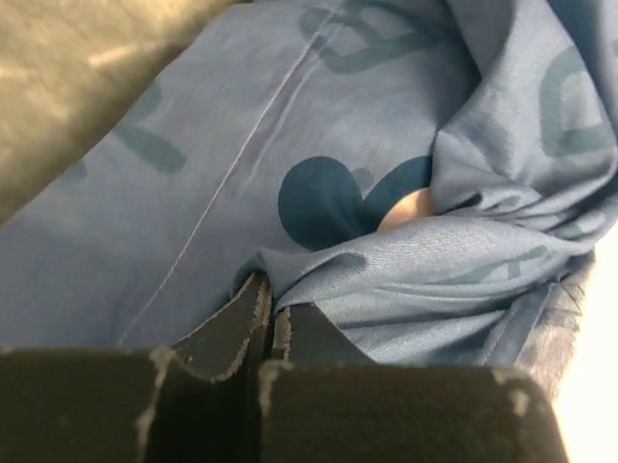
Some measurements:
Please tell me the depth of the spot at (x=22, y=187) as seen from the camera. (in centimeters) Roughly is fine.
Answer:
Looks like 20 cm.
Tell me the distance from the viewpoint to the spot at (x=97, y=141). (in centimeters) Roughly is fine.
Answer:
Roughly 22 cm from the viewpoint.
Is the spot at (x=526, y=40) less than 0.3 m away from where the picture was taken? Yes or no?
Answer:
yes
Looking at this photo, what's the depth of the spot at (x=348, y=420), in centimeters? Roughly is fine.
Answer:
I'd estimate 3 cm.
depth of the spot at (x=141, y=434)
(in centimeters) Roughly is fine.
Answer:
Somewhere near 3 cm.
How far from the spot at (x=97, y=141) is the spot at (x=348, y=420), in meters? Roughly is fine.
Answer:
roughly 0.22 m
